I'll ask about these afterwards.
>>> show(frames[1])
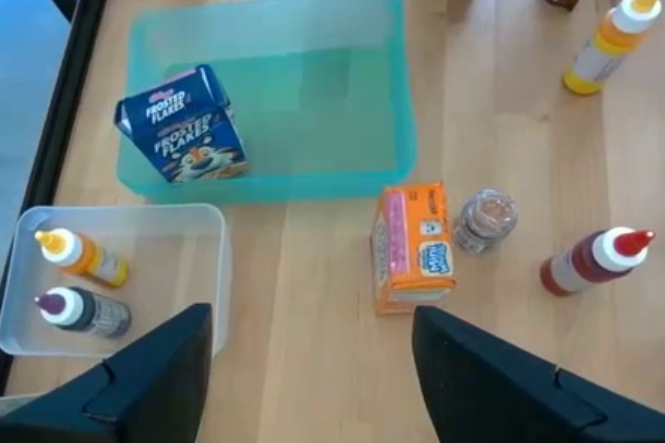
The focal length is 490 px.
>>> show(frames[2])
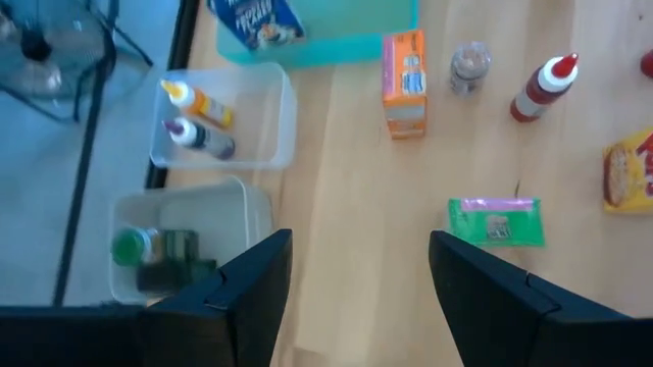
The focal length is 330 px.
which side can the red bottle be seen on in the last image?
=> right
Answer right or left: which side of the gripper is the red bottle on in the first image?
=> right
